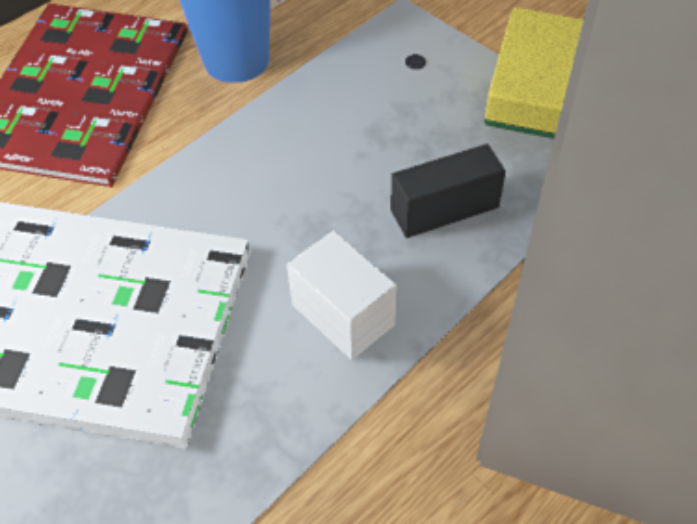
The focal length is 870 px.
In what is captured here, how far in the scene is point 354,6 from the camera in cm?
80.7

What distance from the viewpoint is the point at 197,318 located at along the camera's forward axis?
0.589 meters

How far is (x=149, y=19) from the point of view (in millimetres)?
785

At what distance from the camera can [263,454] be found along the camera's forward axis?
0.549 metres

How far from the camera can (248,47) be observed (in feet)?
2.357

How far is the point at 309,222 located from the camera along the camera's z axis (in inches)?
25.89

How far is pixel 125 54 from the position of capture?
759 mm

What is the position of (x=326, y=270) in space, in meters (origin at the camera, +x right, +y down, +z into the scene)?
(-0.014, 0.006, 0.569)

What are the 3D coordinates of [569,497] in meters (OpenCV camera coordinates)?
(0.137, 0.146, 0.528)

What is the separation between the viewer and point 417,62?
756mm

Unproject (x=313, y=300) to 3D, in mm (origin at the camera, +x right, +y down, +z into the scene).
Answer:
(-23, 25, 575)

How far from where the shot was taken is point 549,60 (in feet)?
2.315
